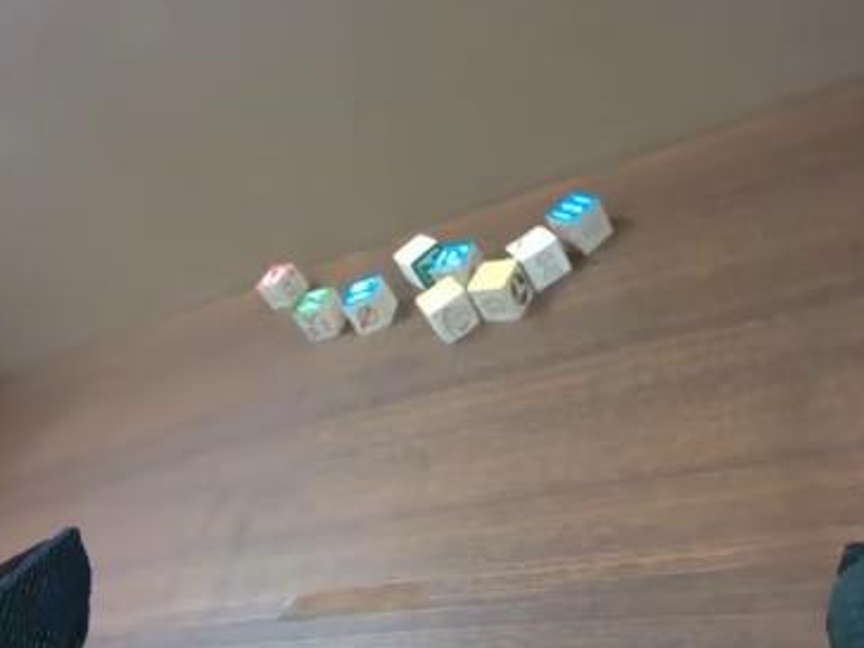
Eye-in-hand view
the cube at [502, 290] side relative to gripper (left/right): Right
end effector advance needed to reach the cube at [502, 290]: 0.397 m
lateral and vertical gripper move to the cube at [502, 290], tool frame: 0.025 m right / 0.138 m down
